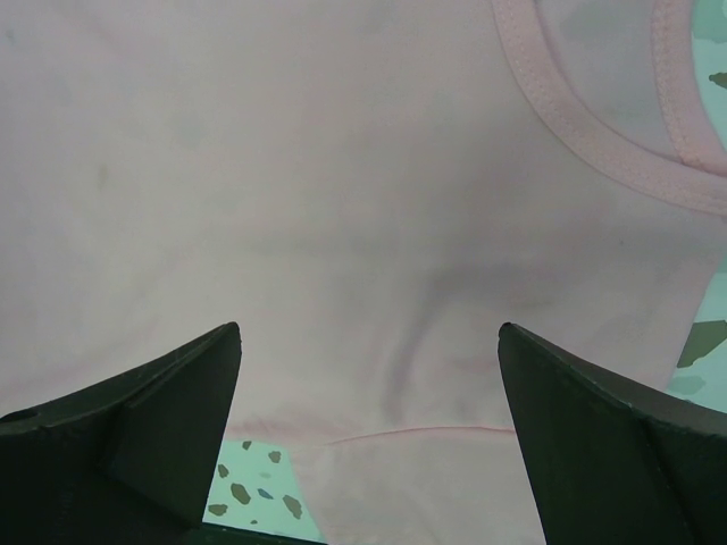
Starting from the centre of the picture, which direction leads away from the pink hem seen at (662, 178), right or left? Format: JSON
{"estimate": "left"}
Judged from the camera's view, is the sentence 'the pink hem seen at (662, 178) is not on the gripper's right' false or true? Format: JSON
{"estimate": "false"}
